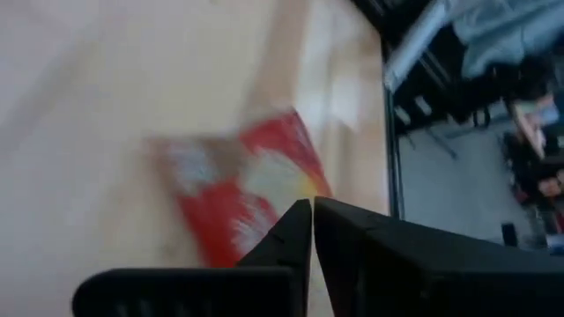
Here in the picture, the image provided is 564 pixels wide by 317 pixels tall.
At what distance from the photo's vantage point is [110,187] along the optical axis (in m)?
0.159

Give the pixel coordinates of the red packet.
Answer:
[238,195]

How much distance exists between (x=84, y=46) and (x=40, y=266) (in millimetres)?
132

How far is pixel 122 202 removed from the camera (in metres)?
0.160

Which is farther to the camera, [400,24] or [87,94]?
[400,24]

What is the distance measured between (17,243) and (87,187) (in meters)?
0.037

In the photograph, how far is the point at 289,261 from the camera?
61 millimetres

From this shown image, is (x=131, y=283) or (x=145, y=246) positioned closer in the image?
(x=131, y=283)

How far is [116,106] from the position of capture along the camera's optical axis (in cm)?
17.8

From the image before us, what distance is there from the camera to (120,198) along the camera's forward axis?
0.523 feet

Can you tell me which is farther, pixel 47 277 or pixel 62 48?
pixel 62 48

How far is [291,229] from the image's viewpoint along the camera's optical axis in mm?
78

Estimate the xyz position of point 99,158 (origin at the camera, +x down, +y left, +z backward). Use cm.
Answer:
(-0.2, 10.5, -16.1)

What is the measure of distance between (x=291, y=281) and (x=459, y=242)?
4.9 cm

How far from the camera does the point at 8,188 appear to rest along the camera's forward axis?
5.05 inches

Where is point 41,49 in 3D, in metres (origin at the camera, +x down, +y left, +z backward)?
(-0.064, 0.138, -0.161)

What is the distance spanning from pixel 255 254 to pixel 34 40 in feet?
0.618

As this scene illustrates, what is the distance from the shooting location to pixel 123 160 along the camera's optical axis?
0.556 feet
